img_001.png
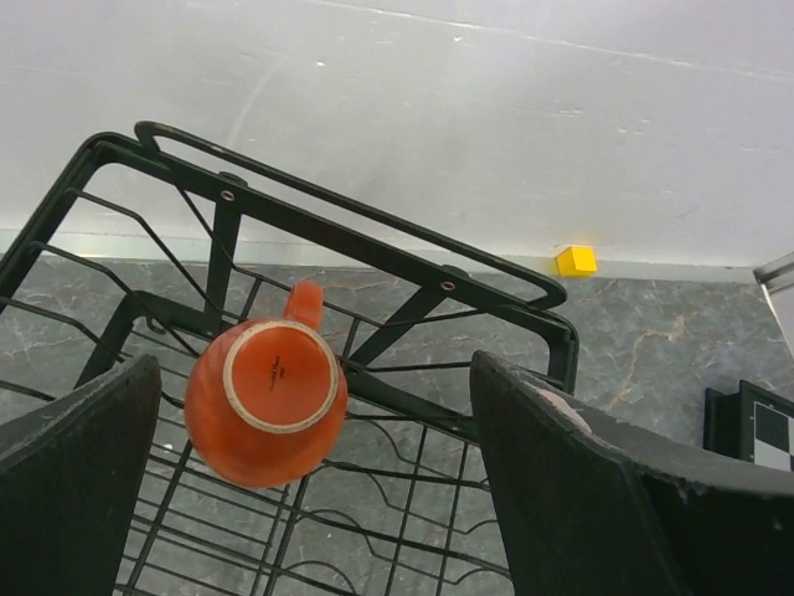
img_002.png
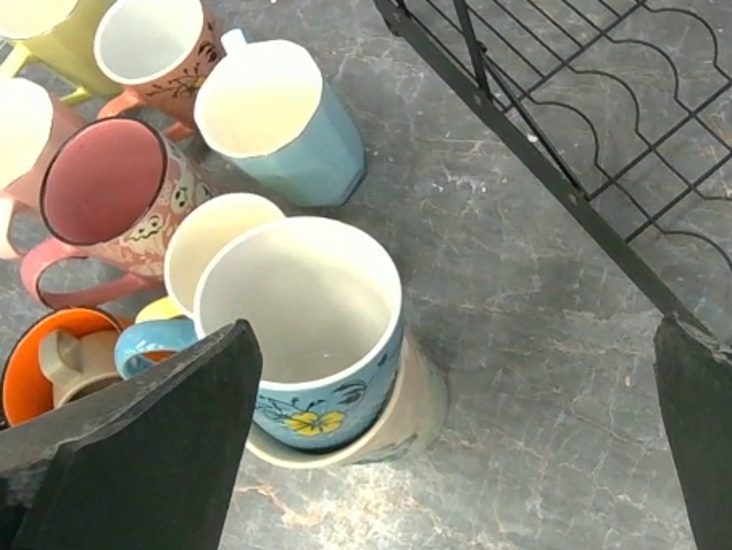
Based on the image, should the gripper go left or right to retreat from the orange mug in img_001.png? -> Right
